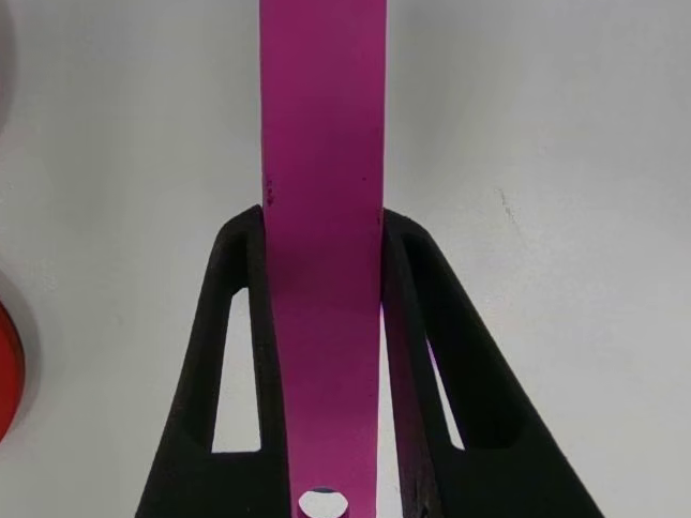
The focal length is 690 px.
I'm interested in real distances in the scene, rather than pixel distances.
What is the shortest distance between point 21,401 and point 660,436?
0.621ft

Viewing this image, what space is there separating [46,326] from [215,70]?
0.081m

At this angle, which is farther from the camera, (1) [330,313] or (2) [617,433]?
(2) [617,433]

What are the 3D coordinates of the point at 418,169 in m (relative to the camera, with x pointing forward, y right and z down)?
(0.177, 0.018, -0.022)

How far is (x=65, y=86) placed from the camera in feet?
0.510

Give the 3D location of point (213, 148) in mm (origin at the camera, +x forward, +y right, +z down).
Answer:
(166, -32, -27)

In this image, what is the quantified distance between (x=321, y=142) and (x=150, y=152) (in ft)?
0.222

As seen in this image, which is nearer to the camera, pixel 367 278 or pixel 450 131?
pixel 367 278

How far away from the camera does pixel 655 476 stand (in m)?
0.226

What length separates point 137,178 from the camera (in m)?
0.166

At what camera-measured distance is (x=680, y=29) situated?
0.174 meters

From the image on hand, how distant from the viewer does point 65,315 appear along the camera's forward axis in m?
0.176

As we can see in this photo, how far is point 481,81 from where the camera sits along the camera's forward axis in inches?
6.74

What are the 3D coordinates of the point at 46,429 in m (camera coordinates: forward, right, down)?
(0.187, -0.085, 0.048)

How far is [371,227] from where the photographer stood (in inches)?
4.68

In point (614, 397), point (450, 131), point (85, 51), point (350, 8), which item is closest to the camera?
point (350, 8)

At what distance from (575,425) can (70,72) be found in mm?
172

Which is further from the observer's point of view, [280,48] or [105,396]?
[105,396]

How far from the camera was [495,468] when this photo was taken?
0.079 m

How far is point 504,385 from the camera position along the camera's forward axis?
0.089 meters

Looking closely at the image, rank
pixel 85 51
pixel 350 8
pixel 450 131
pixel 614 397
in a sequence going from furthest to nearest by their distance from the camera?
pixel 614 397 → pixel 450 131 → pixel 85 51 → pixel 350 8

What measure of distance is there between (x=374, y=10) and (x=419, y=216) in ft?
0.267

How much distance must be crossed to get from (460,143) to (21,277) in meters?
0.117
